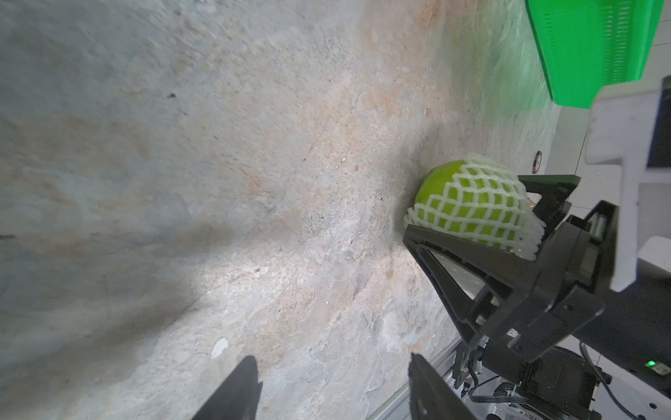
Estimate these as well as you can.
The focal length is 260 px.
Operator: I'd like the distance from the camera to the point at (248, 315). (Unit: mm) Roughly is fine. Leave out the unit.
Robot: 124
Operator: Quick one: depth of the point at (229, 385)? (Unit: mm) Roughly is fine. Leave out the unit.
Robot: 75
Operator: depth from camera for the point at (277, 393)
(Unit: mm) Roughly is fine. Leave out the unit.
Robot: 148
Operator: The point at (229, 385) to the point at (391, 297), how far? (Unit: mm) Roughly is fine. Leave out the unit.
Robot: 162
